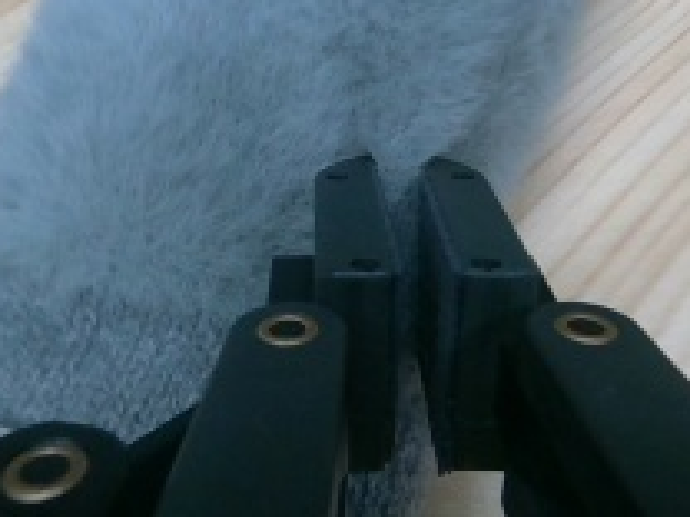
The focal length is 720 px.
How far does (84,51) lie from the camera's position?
0.438 ft

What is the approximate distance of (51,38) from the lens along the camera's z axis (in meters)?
0.138

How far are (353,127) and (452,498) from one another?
0.062 meters

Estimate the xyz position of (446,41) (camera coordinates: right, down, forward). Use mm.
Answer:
(18, -38, 126)

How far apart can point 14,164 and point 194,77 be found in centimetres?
3.5

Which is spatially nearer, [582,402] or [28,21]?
[582,402]

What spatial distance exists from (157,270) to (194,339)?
0.014 m

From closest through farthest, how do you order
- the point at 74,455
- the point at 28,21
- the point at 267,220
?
the point at 74,455, the point at 267,220, the point at 28,21

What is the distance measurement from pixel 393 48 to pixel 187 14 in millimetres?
39

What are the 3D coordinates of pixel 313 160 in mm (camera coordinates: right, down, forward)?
(-5, -17, 121)

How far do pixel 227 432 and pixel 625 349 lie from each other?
4.0 centimetres

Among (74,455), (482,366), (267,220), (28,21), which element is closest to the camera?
(74,455)

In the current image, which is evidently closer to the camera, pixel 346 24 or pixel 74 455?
pixel 74 455

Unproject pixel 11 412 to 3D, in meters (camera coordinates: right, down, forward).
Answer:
(-0.050, 0.023, 0.109)

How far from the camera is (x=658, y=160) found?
131 millimetres

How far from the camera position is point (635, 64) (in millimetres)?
136

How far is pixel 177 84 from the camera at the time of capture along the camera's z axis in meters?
0.128

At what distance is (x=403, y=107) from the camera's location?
12.3cm

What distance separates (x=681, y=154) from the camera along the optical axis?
0.131 meters

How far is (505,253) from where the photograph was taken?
0.085 meters

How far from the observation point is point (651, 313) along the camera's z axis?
0.124 metres

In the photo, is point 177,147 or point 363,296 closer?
point 363,296

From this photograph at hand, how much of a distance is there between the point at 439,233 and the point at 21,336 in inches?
2.71
